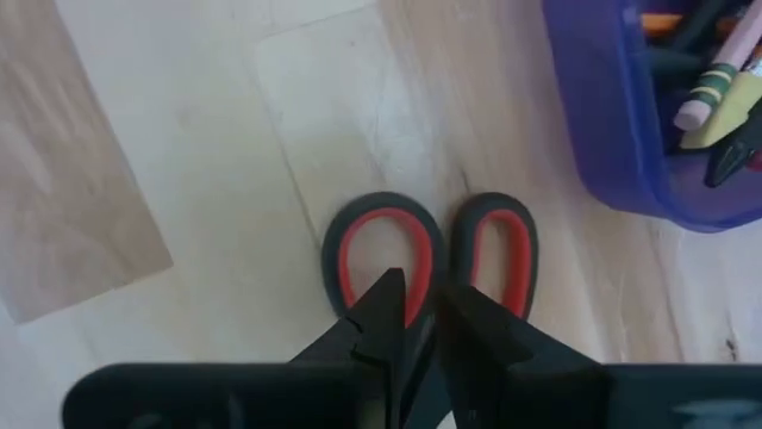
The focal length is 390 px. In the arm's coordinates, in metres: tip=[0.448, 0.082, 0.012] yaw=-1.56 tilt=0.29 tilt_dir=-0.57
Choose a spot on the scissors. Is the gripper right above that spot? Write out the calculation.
Scissors: pixel (429, 256)
Going straight down, the gripper lands at: (407, 267)
Gap right in the image ~ 0.007 m
Gap up in the image ~ 0.004 m
Image right, in the arm's axes = (cos(yaw), sin(yaw)) = (cos(-1.56), sin(-1.56)) = (0.011, -1.000)
Image up, in the arm's axes = (-sin(yaw), cos(yaw)) = (1.000, 0.011)
Move = gap right * image right + gap up * image up = 0.007 * (0.011, -1.000) + 0.004 * (1.000, 0.011) = (0.004, -0.007) m
Goal = tip + move = (0.448, 0.082) + (0.004, -0.007) = (0.452, 0.075) m
Length of the move = sqrt(0.004**2 + (-0.007)**2) = 0.008 m
Lined up (within 0.02 m)? 0.008 < 0.02, so yes
